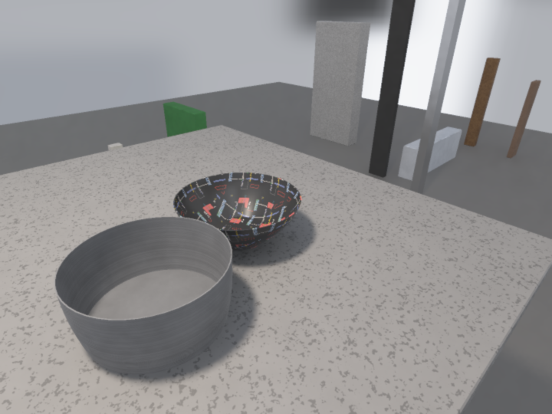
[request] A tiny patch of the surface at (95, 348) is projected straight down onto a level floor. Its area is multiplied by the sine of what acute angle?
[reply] 7°
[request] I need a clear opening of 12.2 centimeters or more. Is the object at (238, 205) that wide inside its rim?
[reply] Yes
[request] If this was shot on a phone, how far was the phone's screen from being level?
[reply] 62°
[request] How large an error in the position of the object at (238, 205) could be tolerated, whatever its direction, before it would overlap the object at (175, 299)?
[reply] 0.8 centimeters
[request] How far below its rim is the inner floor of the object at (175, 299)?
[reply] 8.7 centimeters
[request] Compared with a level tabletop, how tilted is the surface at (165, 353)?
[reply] 82°
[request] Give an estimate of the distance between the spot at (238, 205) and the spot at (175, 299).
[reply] 24.9 centimeters
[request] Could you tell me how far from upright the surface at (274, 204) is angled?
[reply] 40°
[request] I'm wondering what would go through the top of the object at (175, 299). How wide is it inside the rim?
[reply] 19.7 centimeters
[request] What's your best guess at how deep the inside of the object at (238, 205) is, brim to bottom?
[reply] 6.9 centimeters
